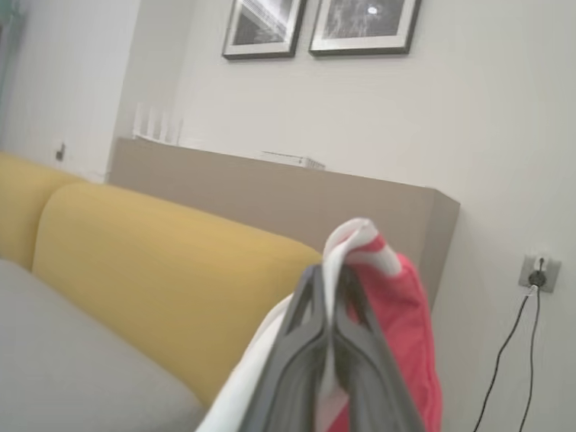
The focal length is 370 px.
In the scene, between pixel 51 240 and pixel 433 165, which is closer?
pixel 433 165

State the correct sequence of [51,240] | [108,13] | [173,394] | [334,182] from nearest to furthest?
[173,394], [334,182], [51,240], [108,13]

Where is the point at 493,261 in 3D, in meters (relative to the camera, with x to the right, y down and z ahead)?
(0.573, 0.125, 0.979)

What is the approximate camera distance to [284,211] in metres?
1.128

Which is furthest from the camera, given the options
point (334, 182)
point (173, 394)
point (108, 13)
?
point (108, 13)

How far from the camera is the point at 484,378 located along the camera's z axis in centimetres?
95.2

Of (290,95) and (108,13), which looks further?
(108,13)

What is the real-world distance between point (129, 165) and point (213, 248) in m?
0.988

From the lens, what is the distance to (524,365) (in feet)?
2.939

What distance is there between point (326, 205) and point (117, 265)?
0.631 m

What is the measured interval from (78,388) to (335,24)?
4.483 feet

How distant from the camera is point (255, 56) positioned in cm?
165.7

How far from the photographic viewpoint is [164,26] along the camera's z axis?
6.324 ft

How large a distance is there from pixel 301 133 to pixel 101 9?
53.93 inches

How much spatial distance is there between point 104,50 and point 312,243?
158.7 centimetres

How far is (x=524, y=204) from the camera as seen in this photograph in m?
0.950

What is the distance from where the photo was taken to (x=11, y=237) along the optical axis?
5.251ft

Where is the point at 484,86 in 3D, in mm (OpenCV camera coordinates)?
(571, -379, 1057)

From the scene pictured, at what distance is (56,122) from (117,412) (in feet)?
6.714

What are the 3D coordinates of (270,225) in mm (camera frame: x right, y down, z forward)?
(-51, 31, 1162)

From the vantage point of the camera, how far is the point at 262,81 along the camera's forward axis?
5.304ft

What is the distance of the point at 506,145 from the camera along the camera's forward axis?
0.998 meters
